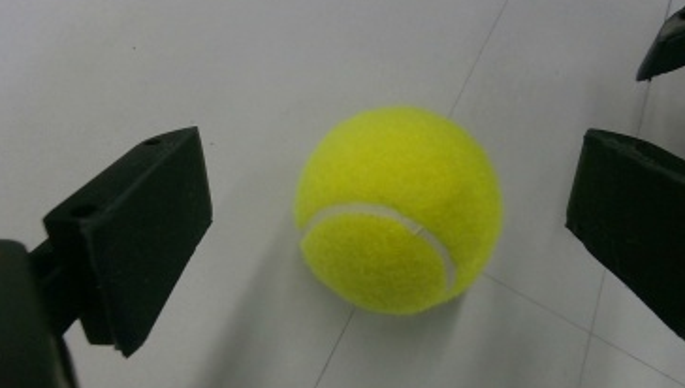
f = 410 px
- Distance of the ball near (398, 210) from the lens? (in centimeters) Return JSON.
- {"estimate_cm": 10}
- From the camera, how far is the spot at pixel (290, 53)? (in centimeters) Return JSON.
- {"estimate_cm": 19}
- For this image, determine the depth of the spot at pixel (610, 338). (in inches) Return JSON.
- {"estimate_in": 7}
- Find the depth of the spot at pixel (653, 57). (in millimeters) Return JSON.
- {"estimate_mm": 130}
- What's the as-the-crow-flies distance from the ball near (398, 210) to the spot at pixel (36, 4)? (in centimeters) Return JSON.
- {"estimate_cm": 19}
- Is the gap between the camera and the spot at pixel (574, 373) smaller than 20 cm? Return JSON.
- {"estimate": true}
